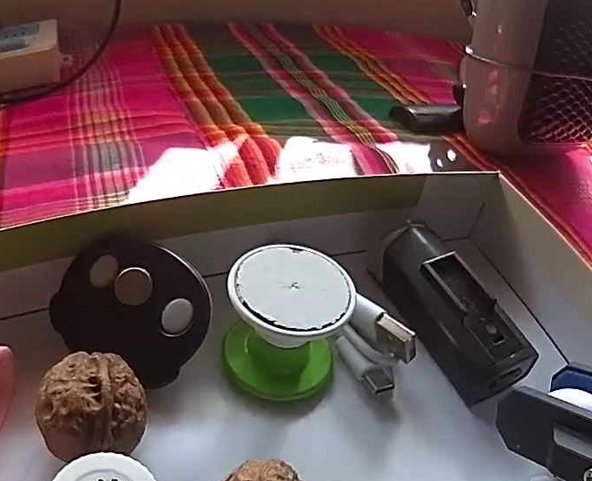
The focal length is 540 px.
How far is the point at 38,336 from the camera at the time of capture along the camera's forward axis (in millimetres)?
151

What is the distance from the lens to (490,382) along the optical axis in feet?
0.489

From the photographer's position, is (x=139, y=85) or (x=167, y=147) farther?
(x=139, y=85)

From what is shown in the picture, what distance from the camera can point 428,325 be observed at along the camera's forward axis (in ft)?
0.550

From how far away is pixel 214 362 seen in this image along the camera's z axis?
155mm

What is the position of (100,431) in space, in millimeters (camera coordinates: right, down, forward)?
(-44, 42, 110)

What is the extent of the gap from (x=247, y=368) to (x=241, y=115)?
0.180 m

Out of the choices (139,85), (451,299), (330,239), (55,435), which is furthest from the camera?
(139,85)

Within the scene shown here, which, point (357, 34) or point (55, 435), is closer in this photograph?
point (55, 435)

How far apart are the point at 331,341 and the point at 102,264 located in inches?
2.92

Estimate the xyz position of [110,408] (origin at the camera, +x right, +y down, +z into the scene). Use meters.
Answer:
(-0.042, 0.037, 0.113)

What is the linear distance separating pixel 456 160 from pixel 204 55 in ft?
0.616

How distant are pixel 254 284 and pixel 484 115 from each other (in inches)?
8.11

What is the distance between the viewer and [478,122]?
0.291m

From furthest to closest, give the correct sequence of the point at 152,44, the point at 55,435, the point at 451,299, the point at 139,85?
the point at 152,44 → the point at 139,85 → the point at 451,299 → the point at 55,435

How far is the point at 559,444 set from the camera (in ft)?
0.372

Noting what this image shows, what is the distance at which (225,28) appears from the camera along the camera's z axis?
0.424m

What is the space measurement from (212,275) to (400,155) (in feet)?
0.463

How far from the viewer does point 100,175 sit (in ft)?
0.739

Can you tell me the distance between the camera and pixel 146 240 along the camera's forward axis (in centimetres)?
15.2

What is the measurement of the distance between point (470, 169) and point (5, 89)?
27.4cm

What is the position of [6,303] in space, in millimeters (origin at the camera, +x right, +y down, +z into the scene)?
(-89, 16, 149)
